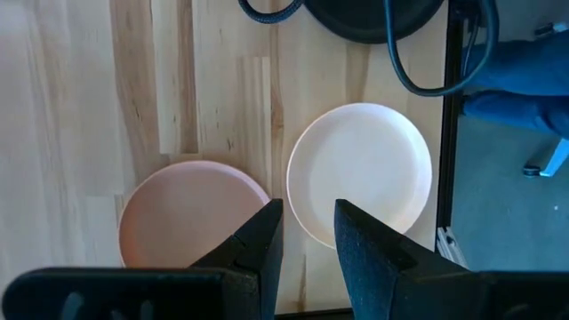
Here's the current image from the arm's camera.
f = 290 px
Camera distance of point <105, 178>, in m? 0.337 m.
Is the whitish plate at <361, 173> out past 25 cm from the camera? Yes.
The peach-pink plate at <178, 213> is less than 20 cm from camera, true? No.
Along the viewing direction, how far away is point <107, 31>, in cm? 31.7 cm.
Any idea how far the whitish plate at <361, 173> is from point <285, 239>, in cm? 13.0 cm.
